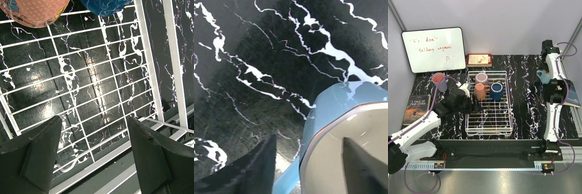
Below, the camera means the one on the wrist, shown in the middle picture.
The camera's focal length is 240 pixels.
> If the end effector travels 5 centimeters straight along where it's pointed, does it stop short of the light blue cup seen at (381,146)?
no
